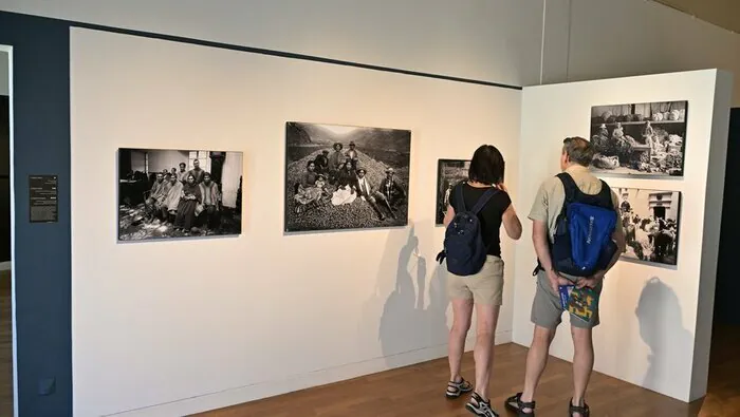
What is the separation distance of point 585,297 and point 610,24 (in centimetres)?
344

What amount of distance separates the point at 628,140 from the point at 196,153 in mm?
3018

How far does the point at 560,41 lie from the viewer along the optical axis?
5.39m

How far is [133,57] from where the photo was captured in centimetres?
330

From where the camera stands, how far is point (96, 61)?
10.5ft

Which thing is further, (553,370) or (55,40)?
(553,370)

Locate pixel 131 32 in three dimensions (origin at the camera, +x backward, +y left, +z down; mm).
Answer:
(-3295, 1324, -980)

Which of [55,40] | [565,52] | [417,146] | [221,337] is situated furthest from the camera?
[565,52]

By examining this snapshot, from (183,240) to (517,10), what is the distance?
3.38 m

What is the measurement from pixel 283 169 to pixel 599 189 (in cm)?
195

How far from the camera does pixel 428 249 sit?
4.67m

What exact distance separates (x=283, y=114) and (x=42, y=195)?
4.82ft

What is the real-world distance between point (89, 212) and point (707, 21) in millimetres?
7001

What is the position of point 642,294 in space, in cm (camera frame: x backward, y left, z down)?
(-425, -195, 61)

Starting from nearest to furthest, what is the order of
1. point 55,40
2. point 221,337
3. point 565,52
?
point 55,40 → point 221,337 → point 565,52

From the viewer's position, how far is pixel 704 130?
388cm

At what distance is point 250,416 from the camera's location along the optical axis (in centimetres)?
364

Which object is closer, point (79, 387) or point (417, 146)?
point (79, 387)

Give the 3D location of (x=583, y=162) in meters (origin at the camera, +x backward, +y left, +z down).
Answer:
(-3.51, -1.26, -0.28)

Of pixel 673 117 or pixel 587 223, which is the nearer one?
pixel 587 223

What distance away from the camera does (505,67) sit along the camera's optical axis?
5031mm

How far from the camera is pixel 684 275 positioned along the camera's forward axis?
401cm

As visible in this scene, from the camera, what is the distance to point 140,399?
3.50 metres
